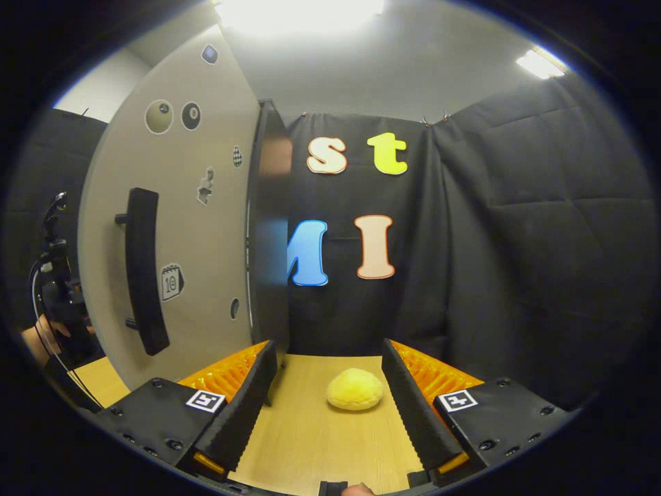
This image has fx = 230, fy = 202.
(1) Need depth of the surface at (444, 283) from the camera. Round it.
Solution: 84 cm.
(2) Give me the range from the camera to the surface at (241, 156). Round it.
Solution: 35 cm.
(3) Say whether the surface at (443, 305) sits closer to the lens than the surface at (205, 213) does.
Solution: No.
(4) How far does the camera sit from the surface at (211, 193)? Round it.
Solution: 27 cm.
